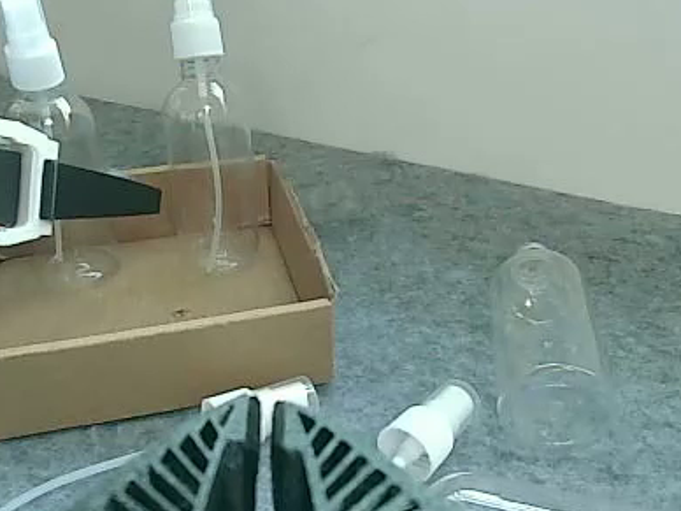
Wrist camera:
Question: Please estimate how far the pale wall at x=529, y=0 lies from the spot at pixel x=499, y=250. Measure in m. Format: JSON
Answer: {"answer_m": 0.137}

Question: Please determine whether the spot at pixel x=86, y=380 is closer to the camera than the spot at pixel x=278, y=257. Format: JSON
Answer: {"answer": true}

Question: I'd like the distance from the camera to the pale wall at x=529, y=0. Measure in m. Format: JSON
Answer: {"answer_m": 0.431}

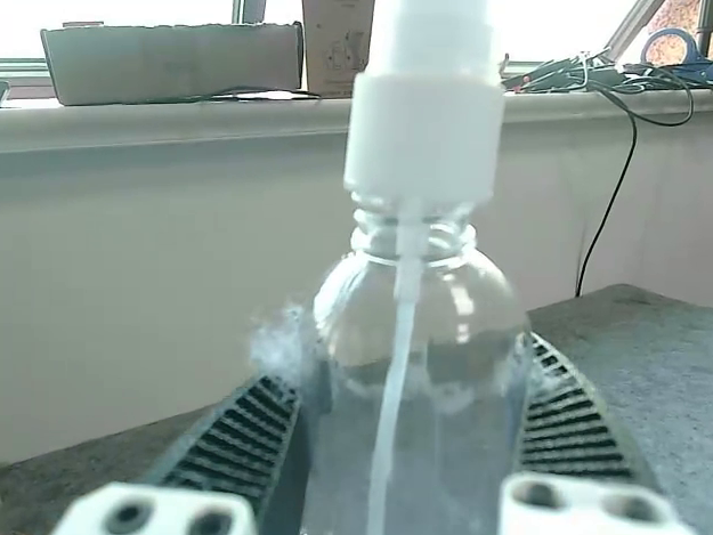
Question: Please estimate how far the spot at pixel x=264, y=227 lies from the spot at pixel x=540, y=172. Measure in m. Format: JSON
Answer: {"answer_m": 0.361}

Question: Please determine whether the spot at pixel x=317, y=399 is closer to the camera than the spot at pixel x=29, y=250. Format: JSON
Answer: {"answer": true}

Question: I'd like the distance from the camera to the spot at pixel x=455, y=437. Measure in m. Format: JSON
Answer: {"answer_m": 0.101}

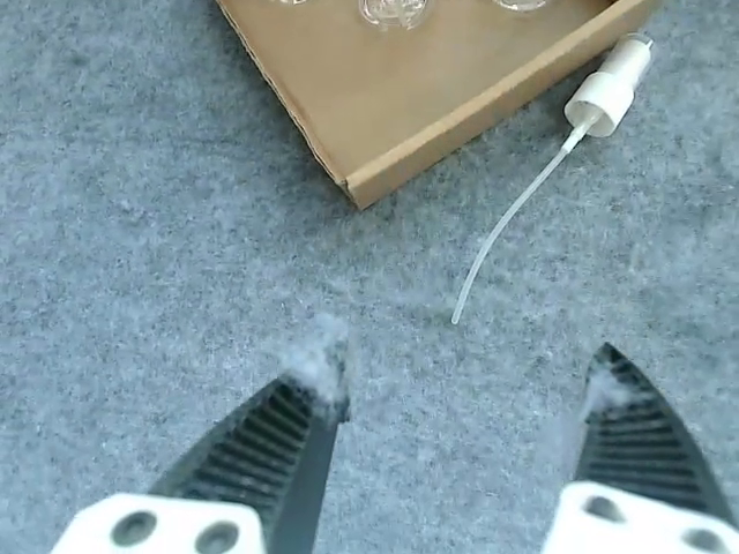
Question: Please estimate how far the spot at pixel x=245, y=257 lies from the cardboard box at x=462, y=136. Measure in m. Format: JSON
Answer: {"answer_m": 0.115}

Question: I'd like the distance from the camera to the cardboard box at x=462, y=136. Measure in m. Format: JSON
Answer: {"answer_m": 0.226}

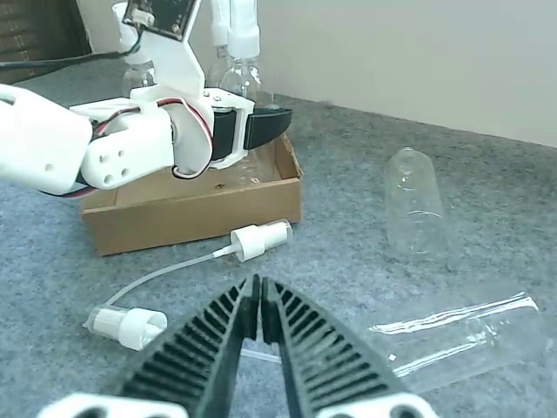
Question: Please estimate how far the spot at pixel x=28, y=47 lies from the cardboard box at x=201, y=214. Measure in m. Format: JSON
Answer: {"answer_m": 0.529}

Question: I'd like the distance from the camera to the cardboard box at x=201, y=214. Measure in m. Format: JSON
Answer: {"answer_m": 0.279}

